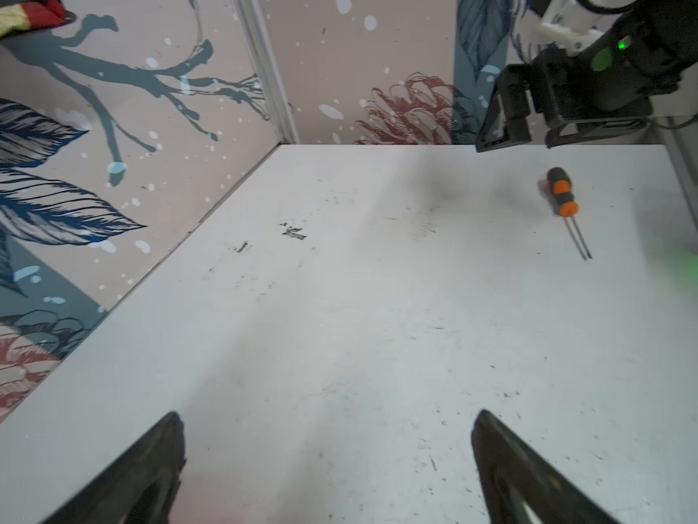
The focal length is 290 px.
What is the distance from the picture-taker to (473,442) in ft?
0.319

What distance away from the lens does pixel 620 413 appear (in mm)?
255

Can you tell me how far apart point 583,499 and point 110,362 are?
0.497 metres

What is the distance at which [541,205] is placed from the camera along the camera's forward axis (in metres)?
0.424

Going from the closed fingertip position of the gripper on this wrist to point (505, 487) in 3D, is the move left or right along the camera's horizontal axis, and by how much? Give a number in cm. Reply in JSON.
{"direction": "right", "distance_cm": 5.0}

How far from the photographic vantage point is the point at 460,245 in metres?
0.404

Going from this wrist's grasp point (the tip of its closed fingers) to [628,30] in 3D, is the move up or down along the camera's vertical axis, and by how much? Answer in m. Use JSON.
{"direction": "up", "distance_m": 0.209}

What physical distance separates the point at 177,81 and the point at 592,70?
2.023ft

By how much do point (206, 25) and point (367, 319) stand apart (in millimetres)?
624

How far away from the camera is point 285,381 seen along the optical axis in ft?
1.047

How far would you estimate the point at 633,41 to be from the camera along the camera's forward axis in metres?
0.228

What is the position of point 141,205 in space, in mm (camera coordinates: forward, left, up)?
(506, 382, 98)

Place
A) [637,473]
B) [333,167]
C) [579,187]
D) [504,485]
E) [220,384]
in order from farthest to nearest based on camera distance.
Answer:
[333,167] → [579,187] → [220,384] → [637,473] → [504,485]

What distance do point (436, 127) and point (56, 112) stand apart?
2.173 feet

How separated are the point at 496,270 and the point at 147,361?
1.495 ft

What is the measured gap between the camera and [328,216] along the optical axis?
501mm

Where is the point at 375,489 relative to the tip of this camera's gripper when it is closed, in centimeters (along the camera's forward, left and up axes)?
(15.0, -2.9, -12.4)

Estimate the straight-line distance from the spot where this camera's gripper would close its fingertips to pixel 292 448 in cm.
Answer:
21.8

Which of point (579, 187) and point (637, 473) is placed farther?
point (579, 187)

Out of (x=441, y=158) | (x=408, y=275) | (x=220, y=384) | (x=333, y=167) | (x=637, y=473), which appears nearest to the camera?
(x=637, y=473)

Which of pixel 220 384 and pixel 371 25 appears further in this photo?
pixel 371 25

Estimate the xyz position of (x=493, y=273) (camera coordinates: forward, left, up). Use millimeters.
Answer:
(365, -169, -12)

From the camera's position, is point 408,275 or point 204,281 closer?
point 408,275

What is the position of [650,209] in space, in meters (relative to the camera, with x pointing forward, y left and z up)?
(0.385, -0.360, 0.059)

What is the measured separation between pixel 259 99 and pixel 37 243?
1.722 ft

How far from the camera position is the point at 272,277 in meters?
0.430

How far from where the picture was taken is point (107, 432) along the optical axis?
314mm
